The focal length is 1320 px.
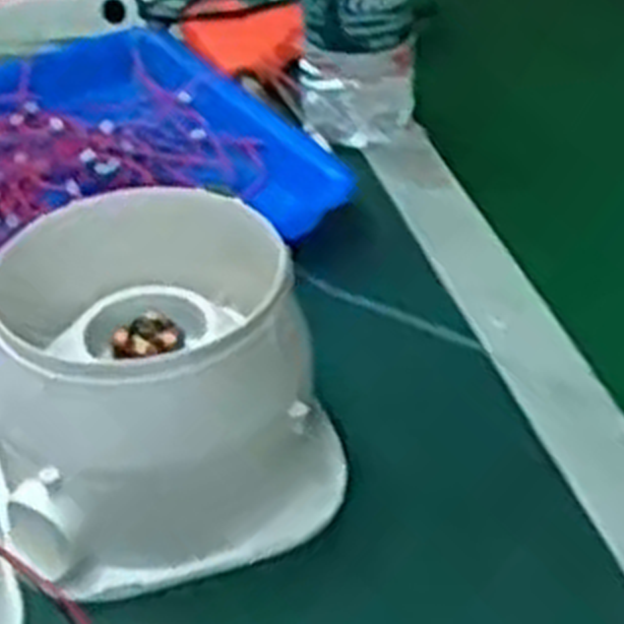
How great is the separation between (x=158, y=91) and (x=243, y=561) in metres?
0.356

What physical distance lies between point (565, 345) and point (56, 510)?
0.827 ft

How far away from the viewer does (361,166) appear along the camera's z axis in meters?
0.753

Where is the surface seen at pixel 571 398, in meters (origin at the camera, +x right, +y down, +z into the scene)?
(0.122, 0.041, 0.621)

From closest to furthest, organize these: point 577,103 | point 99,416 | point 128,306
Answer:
1. point 99,416
2. point 128,306
3. point 577,103

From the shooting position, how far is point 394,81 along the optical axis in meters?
0.746

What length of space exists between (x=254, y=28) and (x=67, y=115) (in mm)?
142

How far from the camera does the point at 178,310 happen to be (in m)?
0.540

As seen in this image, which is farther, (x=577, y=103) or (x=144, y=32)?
(x=577, y=103)

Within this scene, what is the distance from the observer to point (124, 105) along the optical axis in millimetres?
776

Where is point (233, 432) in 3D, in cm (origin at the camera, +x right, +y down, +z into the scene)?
(-2.9, 4.4, 49.9)

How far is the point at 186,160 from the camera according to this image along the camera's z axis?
741mm

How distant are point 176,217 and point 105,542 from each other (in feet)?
0.417

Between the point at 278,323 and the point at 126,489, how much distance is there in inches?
3.23

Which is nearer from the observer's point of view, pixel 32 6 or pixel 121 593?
pixel 121 593

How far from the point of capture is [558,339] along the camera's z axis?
62.4cm

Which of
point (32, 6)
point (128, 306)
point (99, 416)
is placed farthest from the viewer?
point (32, 6)

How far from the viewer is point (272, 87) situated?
30.84 inches

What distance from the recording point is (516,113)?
930 mm

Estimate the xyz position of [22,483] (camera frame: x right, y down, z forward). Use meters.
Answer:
(-0.107, 0.063, 0.506)

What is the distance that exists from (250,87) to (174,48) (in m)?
0.060

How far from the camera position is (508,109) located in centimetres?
92.6
